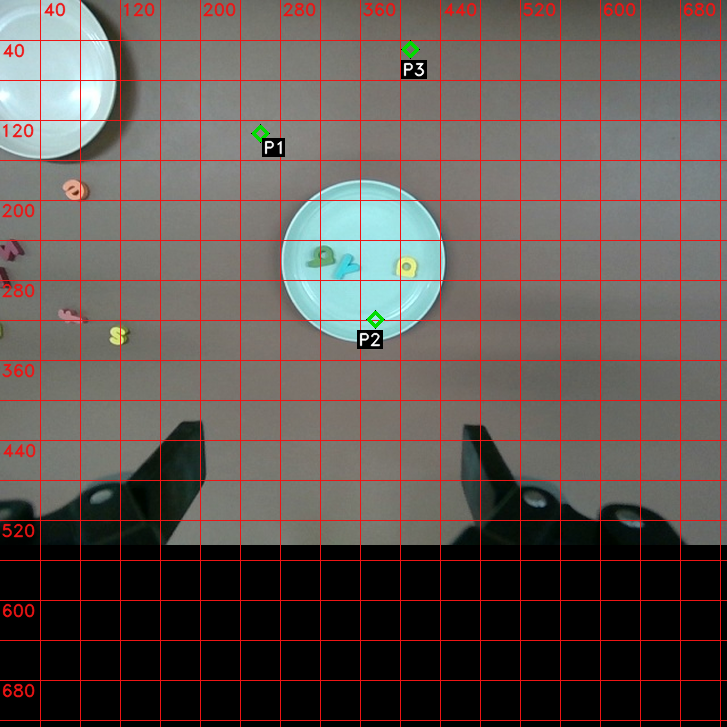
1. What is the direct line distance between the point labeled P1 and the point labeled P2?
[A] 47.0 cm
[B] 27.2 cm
B
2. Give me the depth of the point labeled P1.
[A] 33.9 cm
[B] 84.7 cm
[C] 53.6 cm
C
